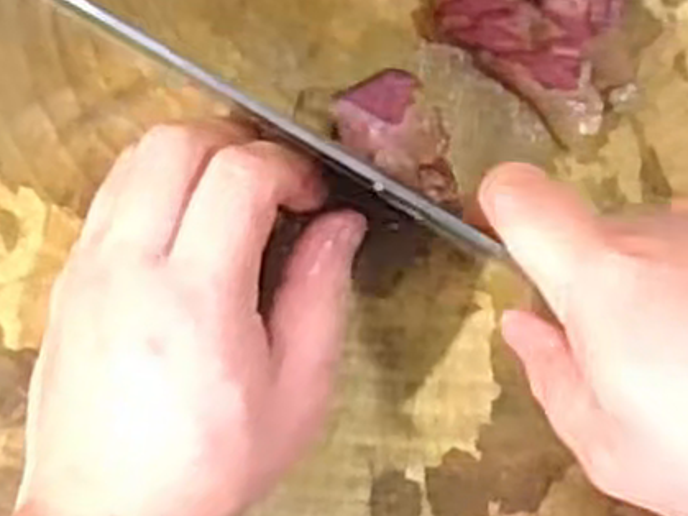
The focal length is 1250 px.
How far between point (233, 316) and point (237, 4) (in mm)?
126

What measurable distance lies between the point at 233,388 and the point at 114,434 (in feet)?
0.120

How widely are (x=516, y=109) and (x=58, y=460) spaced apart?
189 mm

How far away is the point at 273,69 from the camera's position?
439 millimetres

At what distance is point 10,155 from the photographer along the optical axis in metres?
0.435

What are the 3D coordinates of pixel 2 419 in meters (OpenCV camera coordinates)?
(-0.111, 0.052, 0.433)

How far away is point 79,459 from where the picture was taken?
1.248ft

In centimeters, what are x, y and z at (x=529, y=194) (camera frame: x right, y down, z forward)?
(5.0, -1.7, 33.1)

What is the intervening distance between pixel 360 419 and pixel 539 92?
0.128 metres

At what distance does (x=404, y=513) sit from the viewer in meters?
0.438

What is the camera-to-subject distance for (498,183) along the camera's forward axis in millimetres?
339

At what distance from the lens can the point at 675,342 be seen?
11.87 inches

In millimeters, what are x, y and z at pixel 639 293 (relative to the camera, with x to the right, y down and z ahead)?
(73, 9, 307)

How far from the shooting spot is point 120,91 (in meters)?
0.438

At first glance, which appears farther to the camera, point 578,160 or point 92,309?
point 578,160

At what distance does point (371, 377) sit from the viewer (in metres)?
0.441

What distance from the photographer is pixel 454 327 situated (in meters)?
0.438

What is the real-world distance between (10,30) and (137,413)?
0.486ft

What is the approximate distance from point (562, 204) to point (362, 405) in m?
0.141

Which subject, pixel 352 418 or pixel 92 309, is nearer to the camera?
pixel 92 309
